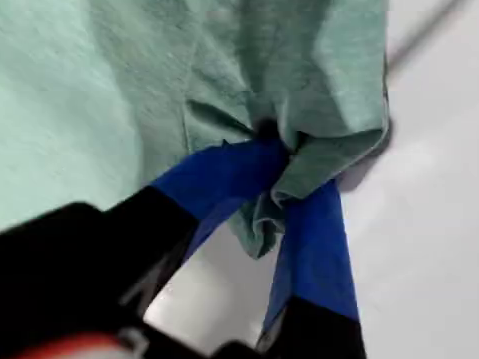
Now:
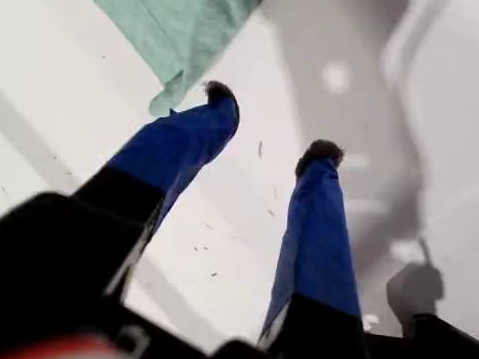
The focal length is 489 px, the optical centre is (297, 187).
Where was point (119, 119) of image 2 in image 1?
out of view
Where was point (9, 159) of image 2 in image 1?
out of view
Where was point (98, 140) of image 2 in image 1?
out of view
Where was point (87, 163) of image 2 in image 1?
out of view
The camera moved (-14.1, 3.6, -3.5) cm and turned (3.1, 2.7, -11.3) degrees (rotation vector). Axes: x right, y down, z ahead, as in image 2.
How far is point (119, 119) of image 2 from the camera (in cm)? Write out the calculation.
Match in image 1: out of view, so can't triangulate
Depth by eye ~ 31.8 cm
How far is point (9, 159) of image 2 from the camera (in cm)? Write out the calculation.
Match in image 1: out of view, so can't triangulate
Depth by eye ~ 36.7 cm
